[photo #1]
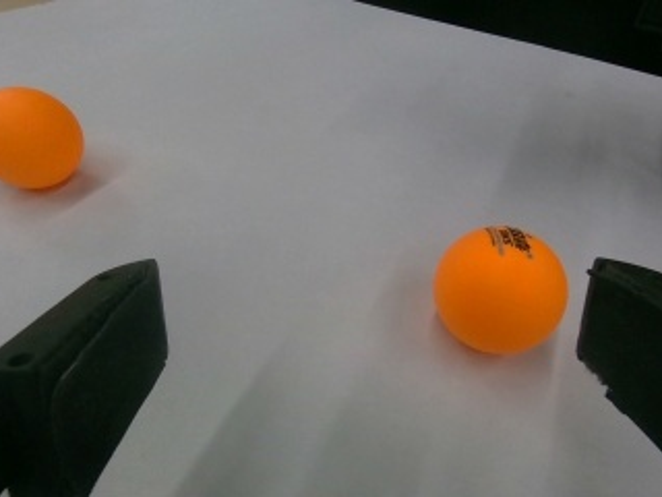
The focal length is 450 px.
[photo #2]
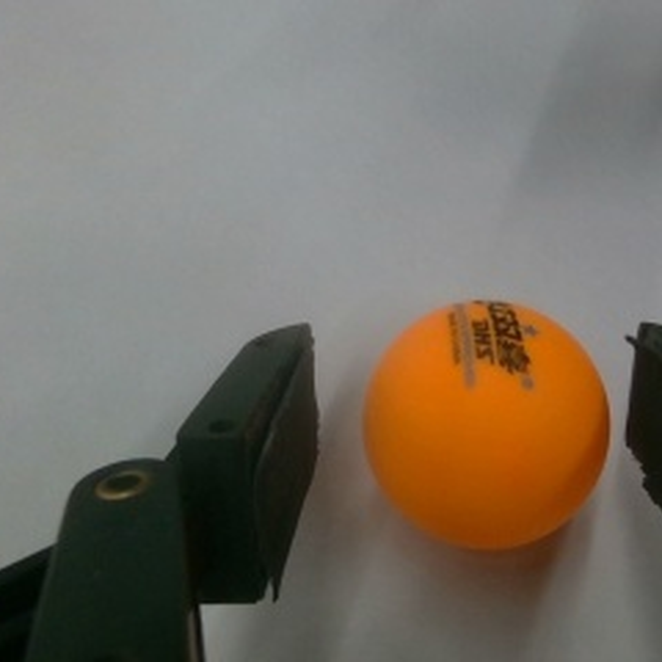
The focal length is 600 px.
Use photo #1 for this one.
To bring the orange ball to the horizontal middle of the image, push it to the left.
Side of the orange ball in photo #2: right.
